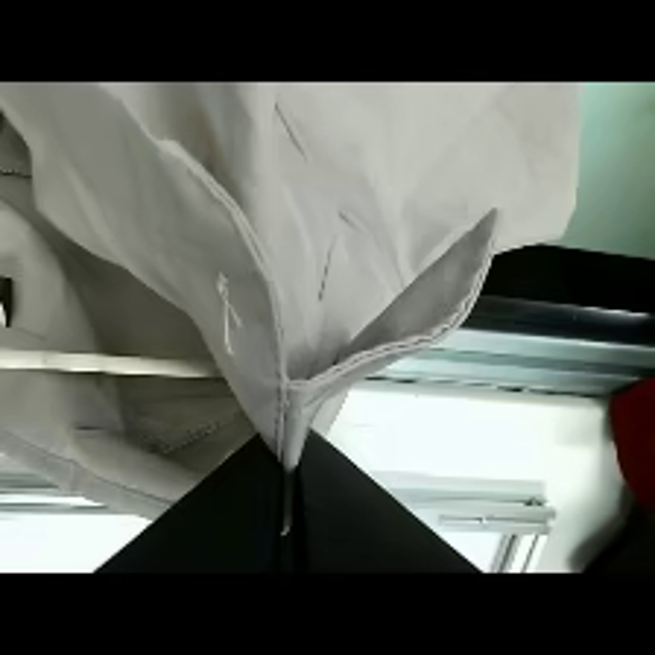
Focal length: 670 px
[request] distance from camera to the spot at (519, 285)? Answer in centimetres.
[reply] 39.9 cm
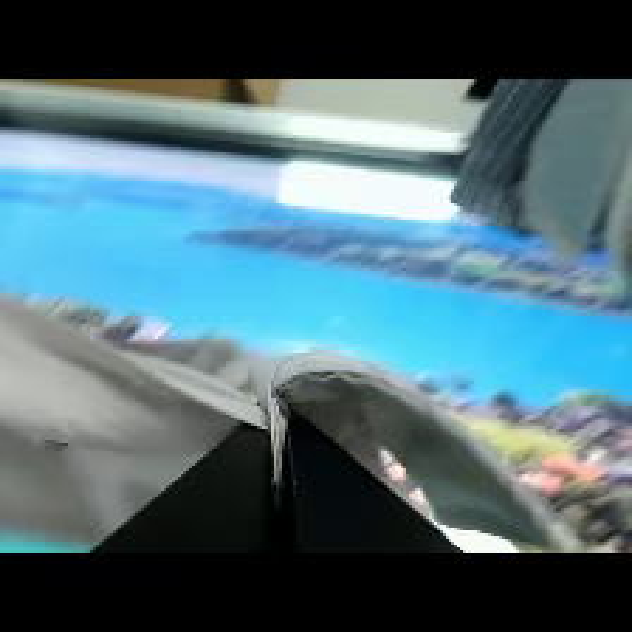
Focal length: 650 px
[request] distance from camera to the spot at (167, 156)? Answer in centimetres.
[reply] 99.8 cm
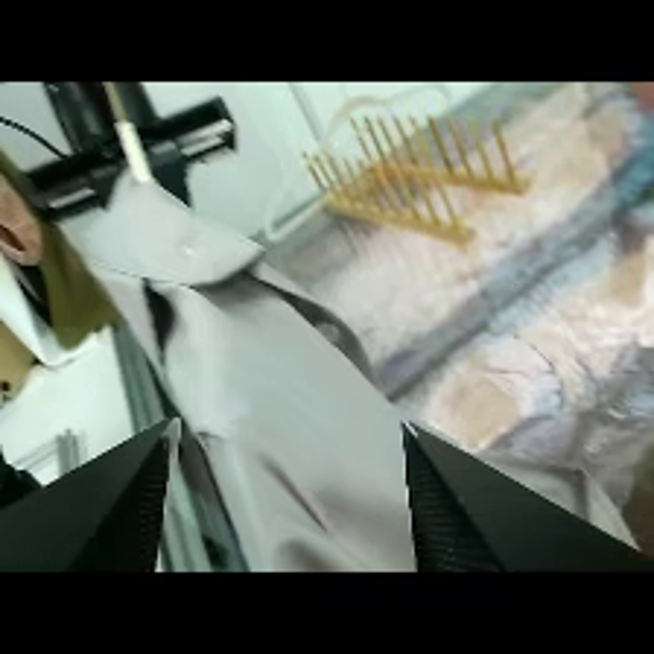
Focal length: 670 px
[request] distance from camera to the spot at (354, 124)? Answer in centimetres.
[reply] 127.2 cm
